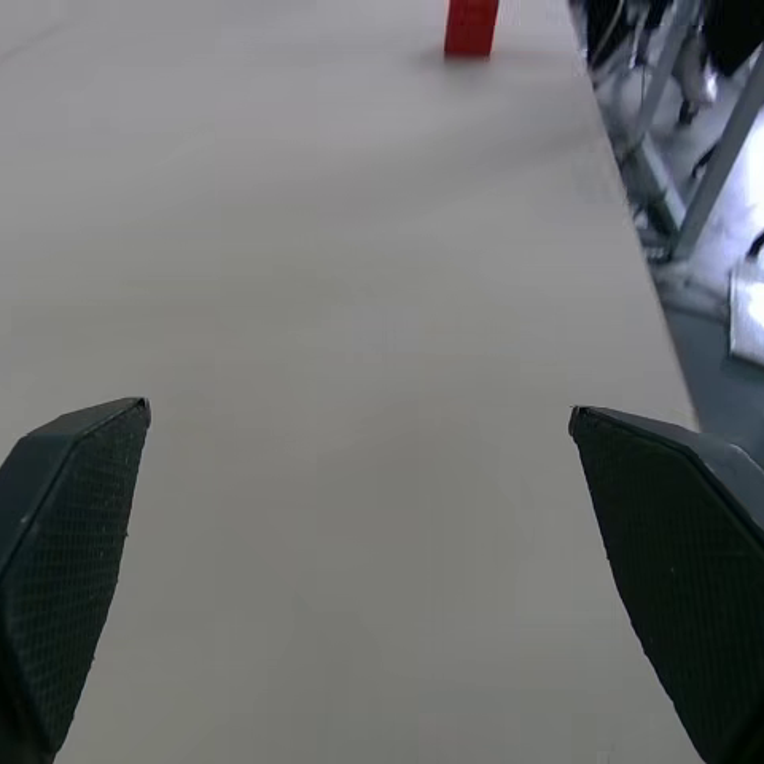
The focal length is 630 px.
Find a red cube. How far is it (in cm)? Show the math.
Position in the image: (471, 26)
Endpoints: (445, 25), (494, 30)
Apparent size = √((494 − 445)² + (30 − 25)²) = 49 px
Real size ≈ 3.4 cm
Depth = focal length × real size / apparent size = 630 × 3.4 / 49 = 43.7 cm
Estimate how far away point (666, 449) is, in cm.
7.5
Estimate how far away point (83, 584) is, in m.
0.073
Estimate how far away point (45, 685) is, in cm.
6.4
